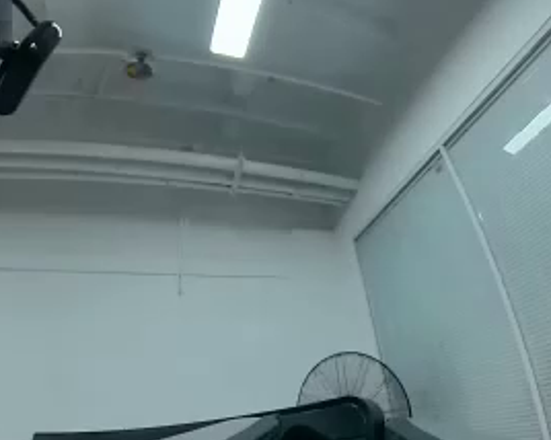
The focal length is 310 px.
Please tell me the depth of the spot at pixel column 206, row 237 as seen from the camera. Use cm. Maybe 167.6 centimetres.
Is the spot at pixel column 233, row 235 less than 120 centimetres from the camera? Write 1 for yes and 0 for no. 0
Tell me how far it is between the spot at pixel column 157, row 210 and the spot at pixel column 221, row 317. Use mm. About 665 millimetres apart.
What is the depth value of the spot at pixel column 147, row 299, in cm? Depth: 146.1 centimetres.
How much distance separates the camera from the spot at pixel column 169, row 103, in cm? The spot at pixel column 169, row 103 sits about 183.6 centimetres away.
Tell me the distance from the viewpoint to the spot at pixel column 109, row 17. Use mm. Close to 1524 millimetres.
